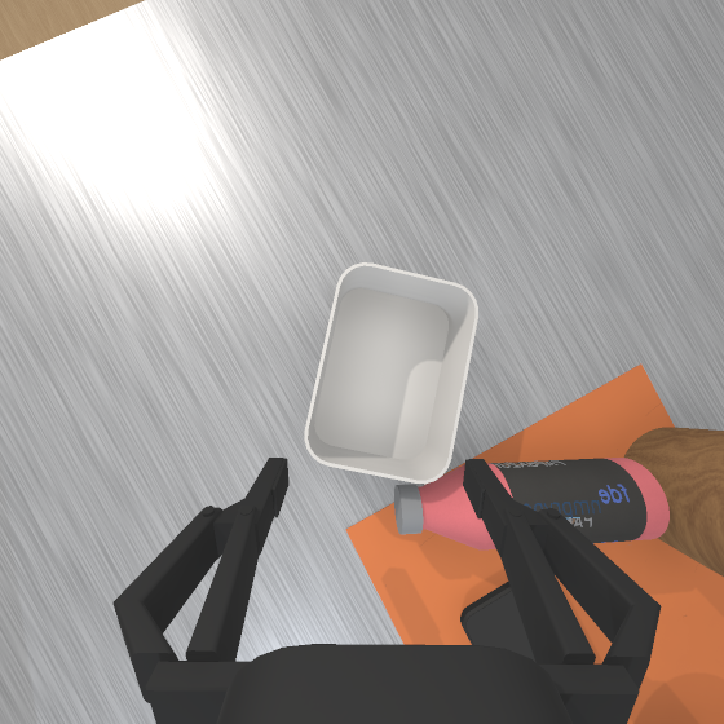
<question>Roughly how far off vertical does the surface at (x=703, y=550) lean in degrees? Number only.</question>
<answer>4</answer>
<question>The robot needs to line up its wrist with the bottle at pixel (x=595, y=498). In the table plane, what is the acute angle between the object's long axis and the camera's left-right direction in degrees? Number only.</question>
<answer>1</answer>
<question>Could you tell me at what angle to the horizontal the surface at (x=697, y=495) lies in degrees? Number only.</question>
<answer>87</answer>
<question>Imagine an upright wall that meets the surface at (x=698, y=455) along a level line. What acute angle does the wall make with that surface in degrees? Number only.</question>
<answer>4</answer>
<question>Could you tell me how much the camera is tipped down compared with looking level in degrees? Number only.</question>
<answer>85</answer>
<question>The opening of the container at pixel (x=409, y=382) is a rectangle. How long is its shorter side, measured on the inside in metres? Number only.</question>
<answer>0.086</answer>
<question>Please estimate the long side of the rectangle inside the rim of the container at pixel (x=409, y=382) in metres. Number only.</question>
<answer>0.121</answer>
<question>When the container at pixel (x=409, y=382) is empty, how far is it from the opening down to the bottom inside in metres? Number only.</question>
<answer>0.048</answer>
